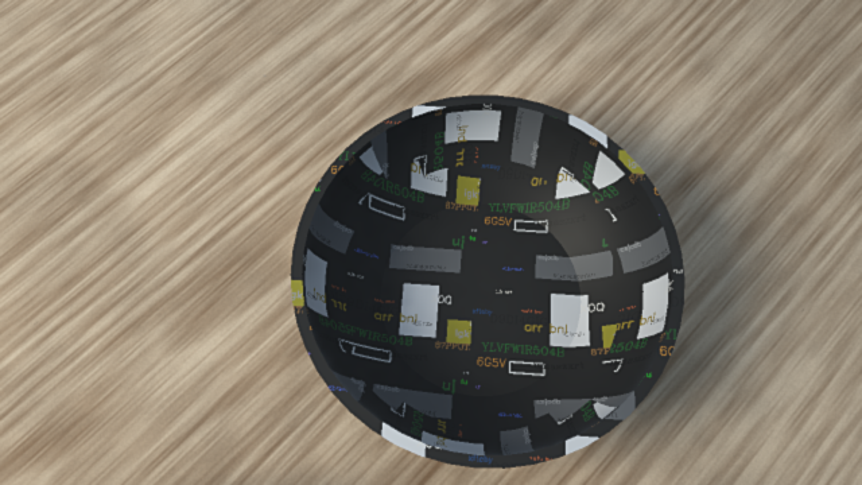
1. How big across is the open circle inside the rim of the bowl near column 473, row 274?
11.8 cm
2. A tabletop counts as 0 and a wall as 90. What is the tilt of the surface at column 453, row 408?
41 degrees
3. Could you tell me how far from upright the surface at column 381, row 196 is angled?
40 degrees
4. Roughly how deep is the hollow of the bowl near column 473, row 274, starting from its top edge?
3.5 cm
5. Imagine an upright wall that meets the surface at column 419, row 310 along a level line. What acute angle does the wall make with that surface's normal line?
0 degrees
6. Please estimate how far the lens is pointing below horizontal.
69 degrees
